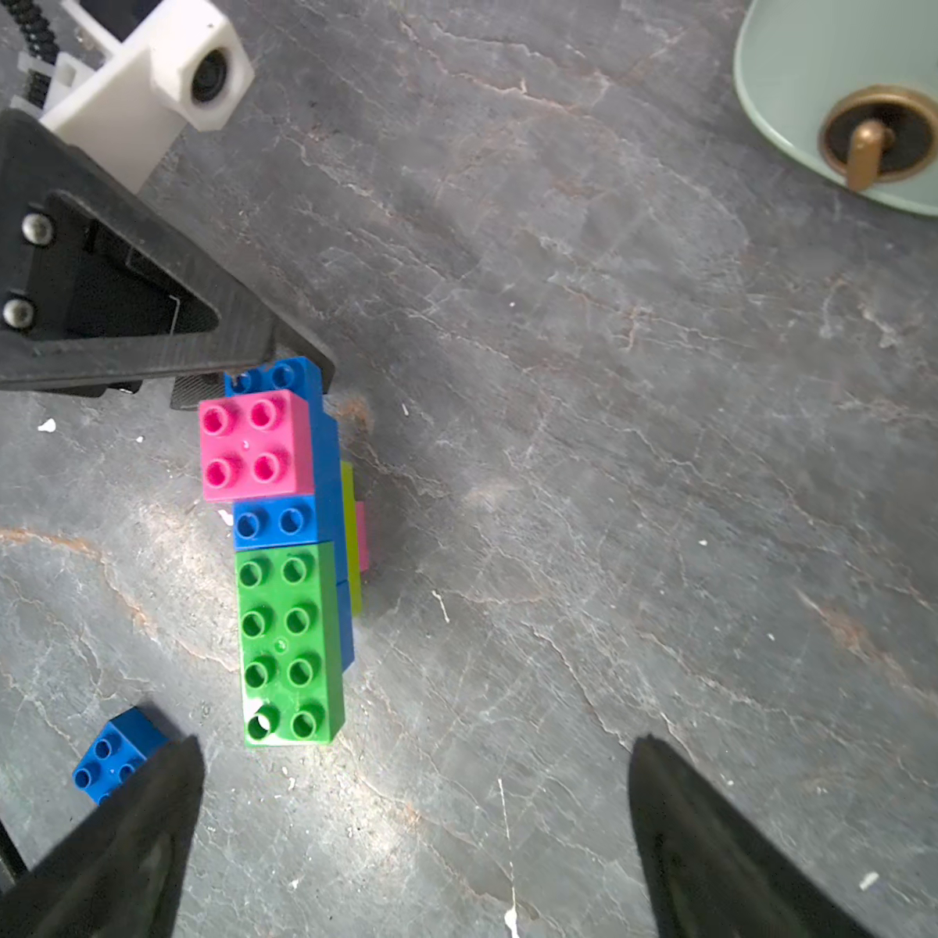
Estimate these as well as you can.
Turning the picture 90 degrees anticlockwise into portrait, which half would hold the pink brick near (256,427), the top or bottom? Bottom
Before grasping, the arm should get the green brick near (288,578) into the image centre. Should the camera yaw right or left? Left
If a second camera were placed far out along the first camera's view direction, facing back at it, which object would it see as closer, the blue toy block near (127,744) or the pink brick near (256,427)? The blue toy block
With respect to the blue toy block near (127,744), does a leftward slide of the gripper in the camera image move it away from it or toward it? Toward it
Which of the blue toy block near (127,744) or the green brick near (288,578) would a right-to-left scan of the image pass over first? The green brick
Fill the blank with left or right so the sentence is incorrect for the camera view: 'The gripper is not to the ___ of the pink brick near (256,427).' Right
